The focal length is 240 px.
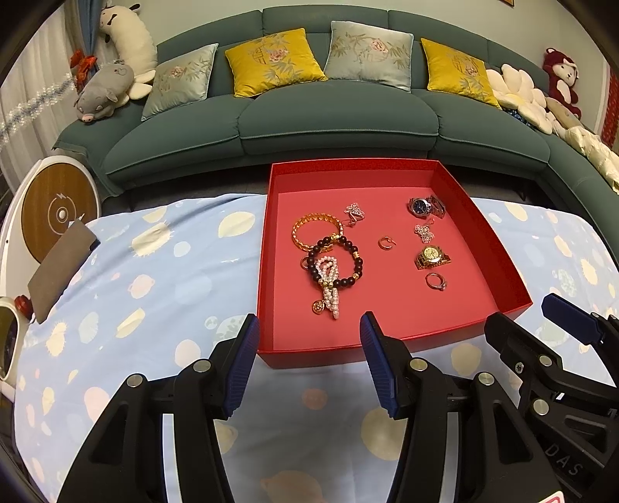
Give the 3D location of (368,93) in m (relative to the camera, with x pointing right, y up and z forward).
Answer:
(0.216, 0.631, 0.729)

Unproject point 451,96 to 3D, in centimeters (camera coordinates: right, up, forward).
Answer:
(62.7, 73.0, 74.7)

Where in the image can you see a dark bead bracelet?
(358,263)

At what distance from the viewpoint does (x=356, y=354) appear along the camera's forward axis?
0.16 metres

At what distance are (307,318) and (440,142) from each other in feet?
2.75

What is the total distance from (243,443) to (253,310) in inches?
4.85

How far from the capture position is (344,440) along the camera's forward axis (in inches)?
5.62

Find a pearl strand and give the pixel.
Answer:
(332, 298)

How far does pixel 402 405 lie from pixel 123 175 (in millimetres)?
1181

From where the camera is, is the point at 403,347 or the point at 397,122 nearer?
the point at 403,347

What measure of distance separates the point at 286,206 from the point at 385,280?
0.521 ft

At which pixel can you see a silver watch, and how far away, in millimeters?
(424, 206), 275 millimeters

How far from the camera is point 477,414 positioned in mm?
49

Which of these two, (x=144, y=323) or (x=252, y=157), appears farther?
(x=252, y=157)

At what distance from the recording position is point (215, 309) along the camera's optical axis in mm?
221

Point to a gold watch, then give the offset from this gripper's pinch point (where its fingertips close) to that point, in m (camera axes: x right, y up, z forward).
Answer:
[431,255], offset (0.127, 0.039, 0.098)

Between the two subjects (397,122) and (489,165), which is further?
(489,165)

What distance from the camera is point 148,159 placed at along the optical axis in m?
0.72

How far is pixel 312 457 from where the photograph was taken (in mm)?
135

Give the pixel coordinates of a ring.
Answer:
(436, 281)

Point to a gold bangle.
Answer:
[310, 224]

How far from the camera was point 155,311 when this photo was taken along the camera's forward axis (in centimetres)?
21.5

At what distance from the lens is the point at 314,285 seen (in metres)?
0.23
